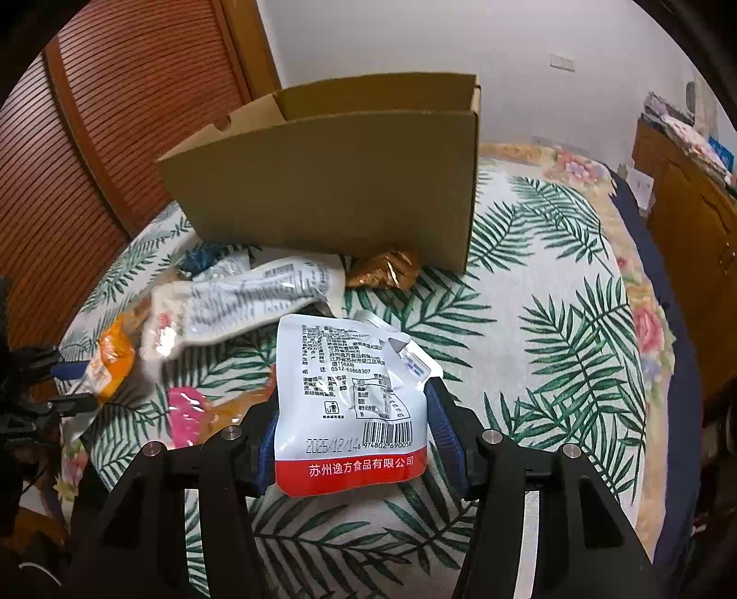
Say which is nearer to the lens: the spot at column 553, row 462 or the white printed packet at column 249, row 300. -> the spot at column 553, row 462
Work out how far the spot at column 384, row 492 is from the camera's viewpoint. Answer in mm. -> 126 millimetres
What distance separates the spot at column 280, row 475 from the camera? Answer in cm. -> 8.0 centimetres
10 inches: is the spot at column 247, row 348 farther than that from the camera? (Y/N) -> N
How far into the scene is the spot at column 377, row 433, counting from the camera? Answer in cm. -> 9.6 centimetres
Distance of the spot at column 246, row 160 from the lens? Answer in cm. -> 18.2 centimetres
